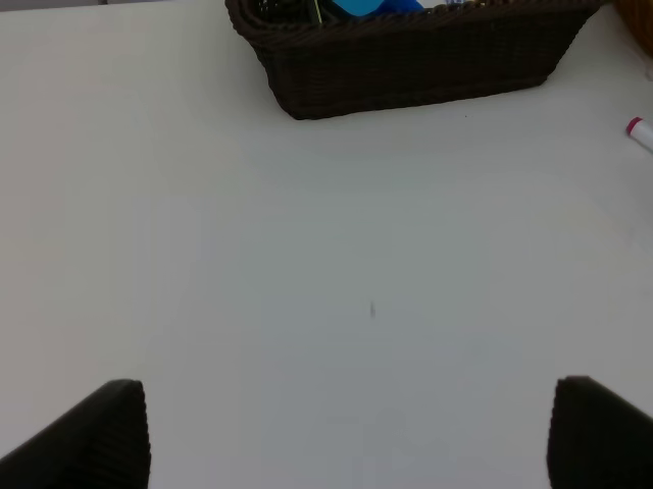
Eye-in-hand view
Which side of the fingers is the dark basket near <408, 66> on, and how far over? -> Something like 6.0 cm to the right.
